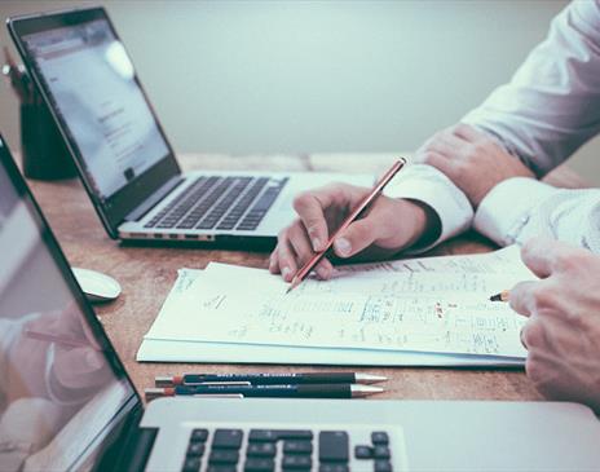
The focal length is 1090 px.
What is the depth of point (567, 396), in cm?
64.0
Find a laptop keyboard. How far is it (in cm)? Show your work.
Position in the image: (220, 204)
Endpoints: (144, 225), (286, 182)
Size in pixels = √((286 - 144)² + (225 - 182)²) = 148 px
Physical size ≈ 12.9 cm
Depth = focal length · physical size / size in pixels = 1090 · 12.9 / 148 = 95.0 cm
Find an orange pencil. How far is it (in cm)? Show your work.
Position in the image: (347, 223)
Endpoints: (286, 292), (404, 159)
Size in pixels = √((404 - 286)² + (292 - 159)²) = 178 px
Physical size ≈ 12.7 cm
Depth = focal length · physical size / size in pixels = 1090 · 12.7 / 178 = 77.8 cm
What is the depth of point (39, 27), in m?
0.90
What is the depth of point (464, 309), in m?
0.73
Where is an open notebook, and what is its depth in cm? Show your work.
Position in the image: (347, 317)
Endpoints: (153, 325), (521, 317)
Size in pixels = √((521 - 153)² + (325 - 317)²) = 368 px
Physical size ≈ 24.4 cm
Depth = focal length · physical size / size in pixels = 1090 · 24.4 / 368 = 72.3 cm
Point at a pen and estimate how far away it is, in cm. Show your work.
Position in the image: (272, 392)
Endpoints: (145, 389), (380, 389)
Size in pixels = 380 - 145 = 235 px
Physical size ≈ 13.8 cm
Depth = focal length · physical size / size in pixels = 1090 · 13.8 / 235 = 64.0 cm
